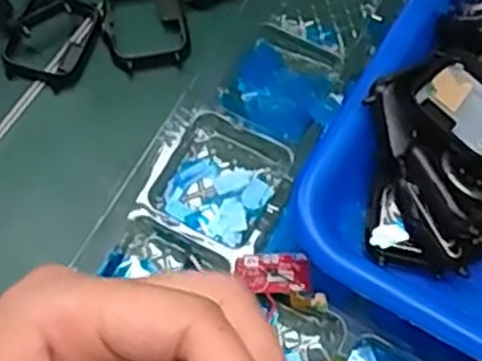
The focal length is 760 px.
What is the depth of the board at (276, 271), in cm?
28.8
